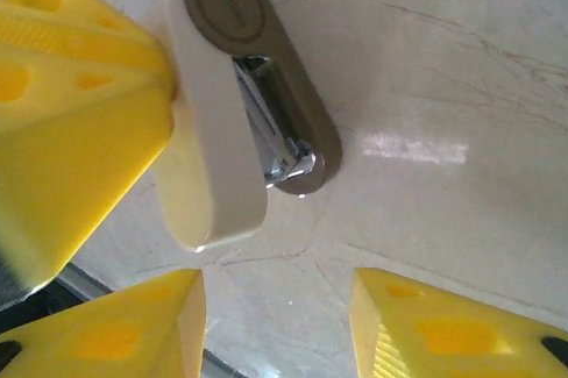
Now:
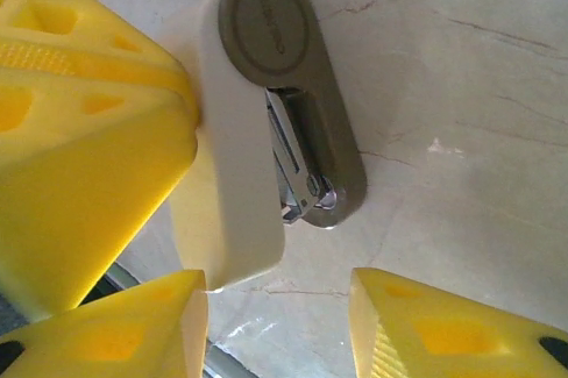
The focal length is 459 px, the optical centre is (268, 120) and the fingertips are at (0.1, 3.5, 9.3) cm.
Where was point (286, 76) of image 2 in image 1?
[251, 45]
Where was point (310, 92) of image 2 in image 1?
[273, 60]
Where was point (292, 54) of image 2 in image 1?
[253, 28]
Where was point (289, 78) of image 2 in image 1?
[253, 47]
